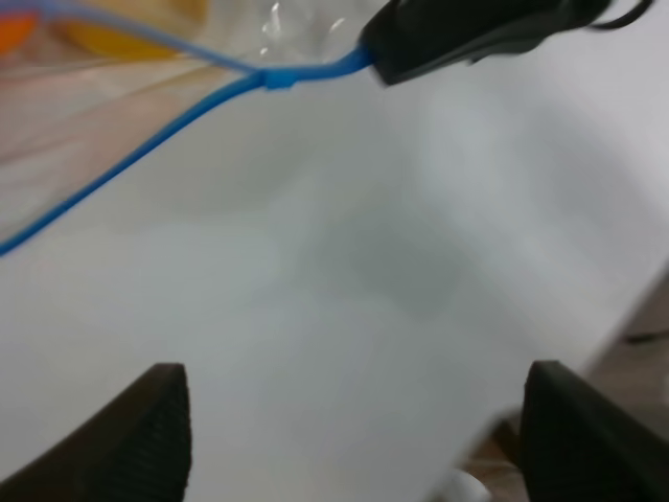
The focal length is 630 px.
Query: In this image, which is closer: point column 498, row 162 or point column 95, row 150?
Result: point column 95, row 150
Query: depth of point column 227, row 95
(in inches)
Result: 16 inches
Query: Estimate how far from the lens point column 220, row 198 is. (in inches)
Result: 16 inches
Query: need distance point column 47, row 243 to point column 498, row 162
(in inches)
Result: 12 inches
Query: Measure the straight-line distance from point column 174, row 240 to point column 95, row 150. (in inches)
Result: 3 inches
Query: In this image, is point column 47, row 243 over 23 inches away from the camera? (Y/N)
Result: N
